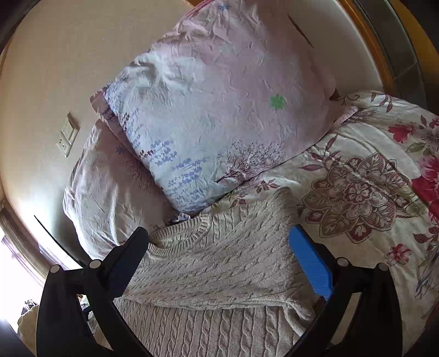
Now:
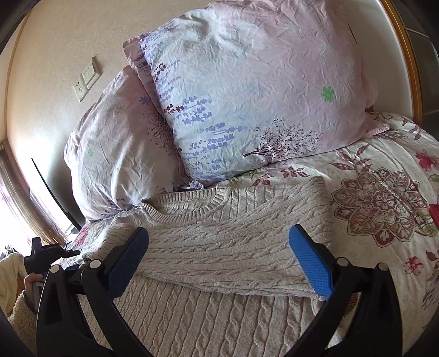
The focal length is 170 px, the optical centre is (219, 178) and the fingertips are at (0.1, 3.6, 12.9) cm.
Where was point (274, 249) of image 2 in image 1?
[248, 266]
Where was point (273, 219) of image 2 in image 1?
[246, 238]
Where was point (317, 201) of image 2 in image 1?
[281, 213]
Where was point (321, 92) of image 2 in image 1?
[270, 103]
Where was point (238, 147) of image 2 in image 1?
[208, 176]
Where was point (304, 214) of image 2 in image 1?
[271, 229]
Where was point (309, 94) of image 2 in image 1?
[258, 109]
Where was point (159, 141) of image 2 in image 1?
[142, 184]
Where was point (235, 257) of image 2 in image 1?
[218, 277]
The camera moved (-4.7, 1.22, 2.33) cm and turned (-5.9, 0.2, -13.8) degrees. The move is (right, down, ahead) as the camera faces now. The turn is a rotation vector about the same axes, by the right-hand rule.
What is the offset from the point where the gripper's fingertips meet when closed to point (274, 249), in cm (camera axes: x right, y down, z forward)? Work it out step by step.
Same point in image 1: (248, 266)
Lens distortion: too large to triangulate
Depth by eye ≈ 16.1 cm
Right of the camera ≈ 5.9 cm
Down from the camera ≈ 7.6 cm
From the fingertips = (right, down, depth) - fingertips = (5.9, 7.6, 16.1) - (0.1, 3.6, 12.9) = (5.8, 4.0, 3.2) cm
Between the fingers? no
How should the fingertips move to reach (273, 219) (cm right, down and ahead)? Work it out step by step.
Same point in image 1: (246, 238)
Lens distortion: small
Without the rotation = (246, 238) rotated by (5.9, -0.2, 13.8) degrees = (232, 223)
Shift in x = 232 - 273 = -41 px
Pixels from centre = 232 - 219 = 13 px
Depth = (focal length * move right - pixels from centre * move ahead) / shift = (170 * (-4.7) - 13 * 2.33) / (-41) = (-799 - 30.29) / (-41) = -829.29 / (-41) = 20.2 cm
Right of the camera ≈ 6.9 cm
Down from the camera ≈ 5.2 cm
From the fingertips = (right, down, depth) - fingertips = (6.9, 5.2, 20.2) - (0.1, 3.6, 12.9) = (6.8, 1.6, 7.3) cm
Between the fingers? no
